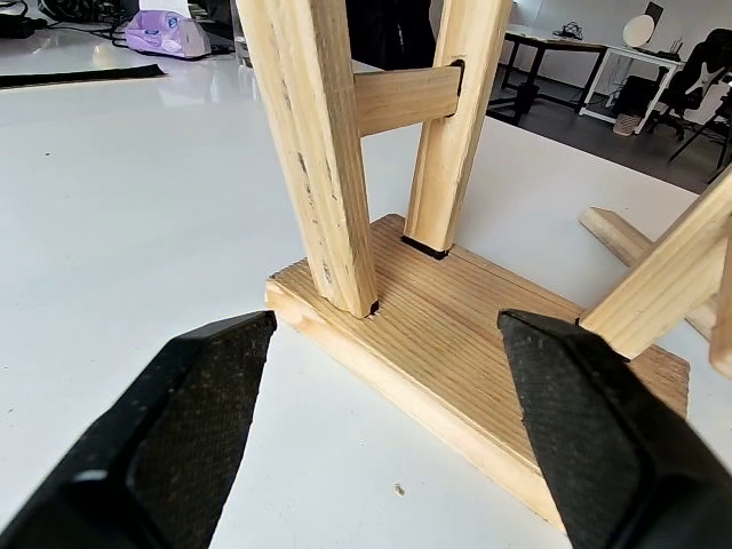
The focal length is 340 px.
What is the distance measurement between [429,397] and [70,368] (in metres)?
0.19

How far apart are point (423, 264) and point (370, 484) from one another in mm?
151

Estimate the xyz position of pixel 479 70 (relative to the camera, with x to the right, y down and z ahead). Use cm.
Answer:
(5.8, -12.6, 19.4)

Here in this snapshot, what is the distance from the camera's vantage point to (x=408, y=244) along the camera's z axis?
27.5 centimetres

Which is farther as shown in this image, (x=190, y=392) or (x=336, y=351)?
(x=336, y=351)

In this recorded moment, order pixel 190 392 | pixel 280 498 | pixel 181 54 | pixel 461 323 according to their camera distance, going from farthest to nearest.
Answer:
pixel 181 54 → pixel 461 323 → pixel 280 498 → pixel 190 392

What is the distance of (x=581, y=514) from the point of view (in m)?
0.06

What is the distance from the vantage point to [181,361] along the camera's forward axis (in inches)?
2.47

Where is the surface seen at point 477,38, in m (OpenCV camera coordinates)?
(0.055, -0.139, 0.187)

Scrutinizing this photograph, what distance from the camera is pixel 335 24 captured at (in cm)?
12.3

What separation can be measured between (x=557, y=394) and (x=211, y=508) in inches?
2.77

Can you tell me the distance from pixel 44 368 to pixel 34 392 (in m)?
0.01

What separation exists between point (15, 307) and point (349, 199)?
221mm

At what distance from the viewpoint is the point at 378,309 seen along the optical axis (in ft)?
0.70

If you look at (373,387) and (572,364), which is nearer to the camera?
(572,364)

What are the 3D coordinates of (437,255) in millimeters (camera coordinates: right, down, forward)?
(47, -31, 263)

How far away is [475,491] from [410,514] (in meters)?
0.04

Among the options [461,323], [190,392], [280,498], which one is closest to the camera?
[190,392]

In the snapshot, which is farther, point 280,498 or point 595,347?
point 280,498

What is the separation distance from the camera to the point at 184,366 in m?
0.06

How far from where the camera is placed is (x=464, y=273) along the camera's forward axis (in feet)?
0.84

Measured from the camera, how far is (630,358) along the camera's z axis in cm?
19.8

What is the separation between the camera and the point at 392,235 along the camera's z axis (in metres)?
0.28
